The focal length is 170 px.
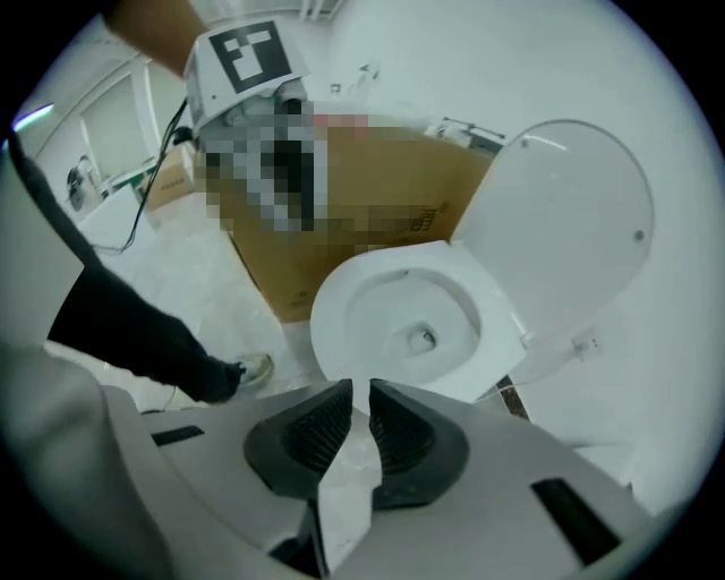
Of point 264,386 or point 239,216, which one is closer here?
point 239,216

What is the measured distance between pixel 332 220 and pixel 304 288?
0.784ft

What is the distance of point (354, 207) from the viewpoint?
371 millimetres

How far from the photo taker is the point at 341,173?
0.299m

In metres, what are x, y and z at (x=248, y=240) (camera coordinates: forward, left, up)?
(0.327, 0.250, 0.114)

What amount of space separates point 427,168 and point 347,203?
8.47 inches

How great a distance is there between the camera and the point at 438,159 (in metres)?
0.328

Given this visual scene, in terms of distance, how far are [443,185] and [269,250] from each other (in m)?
0.482

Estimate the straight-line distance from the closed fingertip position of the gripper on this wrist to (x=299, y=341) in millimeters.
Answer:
589

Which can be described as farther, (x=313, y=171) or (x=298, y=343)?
(x=298, y=343)

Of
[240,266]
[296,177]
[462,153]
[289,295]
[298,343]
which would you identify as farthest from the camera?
[240,266]

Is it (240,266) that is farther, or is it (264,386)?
(240,266)

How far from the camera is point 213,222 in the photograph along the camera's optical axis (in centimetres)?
100.5

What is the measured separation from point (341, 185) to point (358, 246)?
7.07 inches

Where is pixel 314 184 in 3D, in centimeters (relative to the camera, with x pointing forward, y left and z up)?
(29.7, 9.5, 21.3)

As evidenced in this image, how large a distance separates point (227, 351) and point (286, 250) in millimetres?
543

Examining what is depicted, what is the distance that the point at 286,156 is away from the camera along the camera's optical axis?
0.237m

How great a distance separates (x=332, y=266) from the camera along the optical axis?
0.492 m

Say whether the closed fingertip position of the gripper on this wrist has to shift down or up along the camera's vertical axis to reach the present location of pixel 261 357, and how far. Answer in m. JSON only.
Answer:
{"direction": "down", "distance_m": 0.184}

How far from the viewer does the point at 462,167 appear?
14.08 inches

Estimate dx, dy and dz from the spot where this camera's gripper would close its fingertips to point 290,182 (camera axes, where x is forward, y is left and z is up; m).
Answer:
(0.170, 0.129, 0.260)

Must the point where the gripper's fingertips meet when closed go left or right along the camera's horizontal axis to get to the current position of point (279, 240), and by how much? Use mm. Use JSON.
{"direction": "left", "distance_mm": 184}

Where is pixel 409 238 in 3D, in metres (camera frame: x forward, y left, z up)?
(0.518, -0.150, 0.171)

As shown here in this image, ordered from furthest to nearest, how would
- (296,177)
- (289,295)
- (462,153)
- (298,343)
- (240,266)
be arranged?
(240,266)
(298,343)
(289,295)
(462,153)
(296,177)

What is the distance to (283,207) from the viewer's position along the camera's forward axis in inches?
12.17

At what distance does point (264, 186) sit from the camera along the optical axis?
261mm

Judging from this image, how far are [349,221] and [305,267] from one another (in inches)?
6.90
